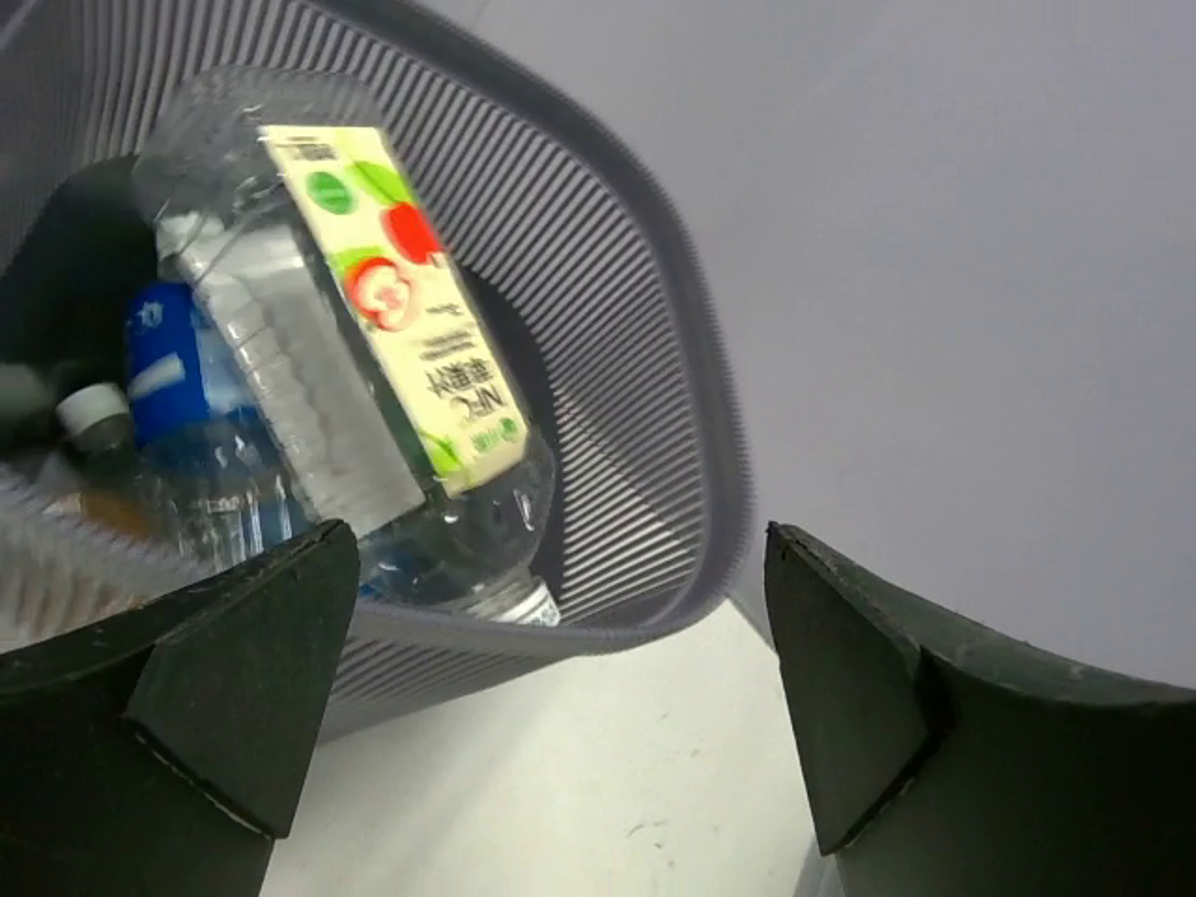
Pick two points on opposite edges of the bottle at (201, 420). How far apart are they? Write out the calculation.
True span ≈ 4.6 cm
Edges: (141, 448), (250, 399)
Span in pixels = sqrt((250 - 141)^2 + (448 - 399)^2) = 120 px
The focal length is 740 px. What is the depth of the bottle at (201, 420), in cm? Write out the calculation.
Distance from the camera = focal length * true span / span in pixels = 740 * 4.6 / 120 = 28.4 cm
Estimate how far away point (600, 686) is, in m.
0.540
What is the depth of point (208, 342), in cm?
28.7
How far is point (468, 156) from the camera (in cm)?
33.1
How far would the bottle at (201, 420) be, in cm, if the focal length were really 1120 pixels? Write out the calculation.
Distance from the camera = focal length * true span / span in pixels = 1120 * 4.6 / 120 = 42.9 cm
